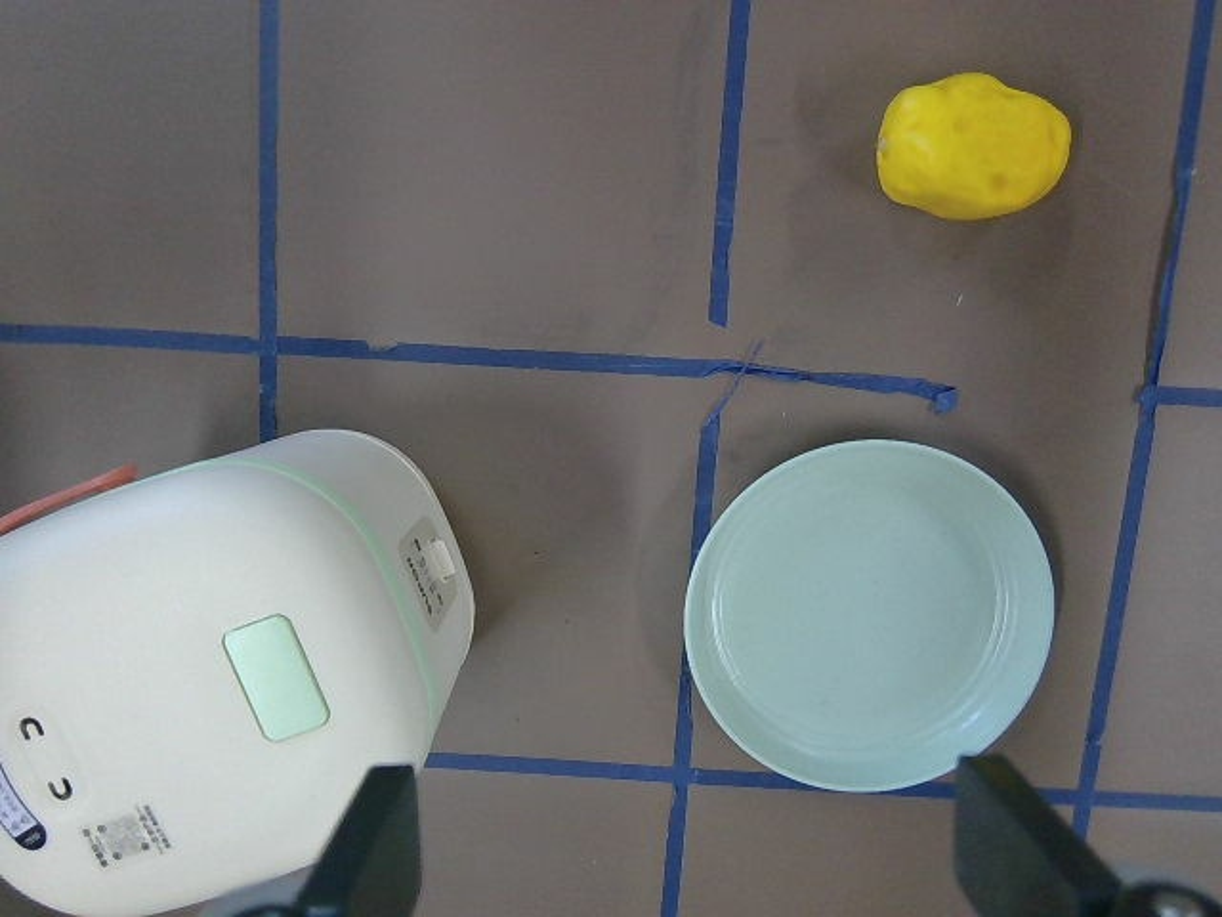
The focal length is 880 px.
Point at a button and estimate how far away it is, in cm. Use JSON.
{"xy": [277, 679], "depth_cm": 32.1}
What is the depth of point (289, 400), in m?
0.492
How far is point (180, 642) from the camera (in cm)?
32.0
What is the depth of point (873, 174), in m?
0.467
